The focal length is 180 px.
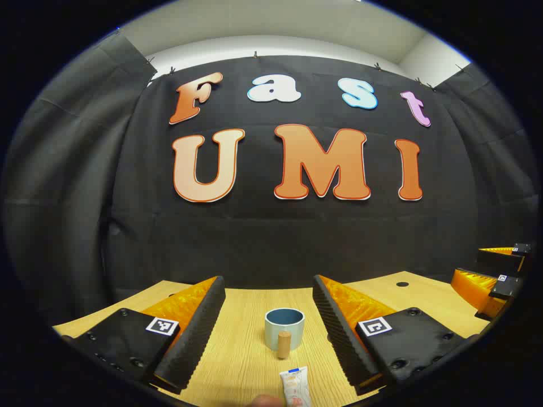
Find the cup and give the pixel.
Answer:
(284, 327)

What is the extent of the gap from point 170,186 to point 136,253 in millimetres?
392

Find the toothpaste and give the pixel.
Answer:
(296, 386)

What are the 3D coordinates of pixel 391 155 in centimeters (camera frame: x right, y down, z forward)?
(50.2, -23.4, 61.6)

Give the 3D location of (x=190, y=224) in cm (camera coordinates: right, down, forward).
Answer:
(-31.0, 9.1, 63.7)

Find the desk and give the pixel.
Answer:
(242, 362)

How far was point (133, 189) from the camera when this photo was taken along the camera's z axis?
2.060 ft

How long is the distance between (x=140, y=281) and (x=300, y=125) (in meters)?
1.062

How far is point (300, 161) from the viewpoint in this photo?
2.110ft

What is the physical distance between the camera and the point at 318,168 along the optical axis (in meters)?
0.643

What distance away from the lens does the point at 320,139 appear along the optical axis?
2.142ft

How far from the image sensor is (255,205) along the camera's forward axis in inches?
25.45

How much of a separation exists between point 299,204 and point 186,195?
1.399 feet

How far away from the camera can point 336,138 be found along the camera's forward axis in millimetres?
645

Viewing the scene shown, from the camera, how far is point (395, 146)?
619 millimetres

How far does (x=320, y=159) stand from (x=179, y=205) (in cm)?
57.7

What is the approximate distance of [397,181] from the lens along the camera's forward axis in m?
0.615
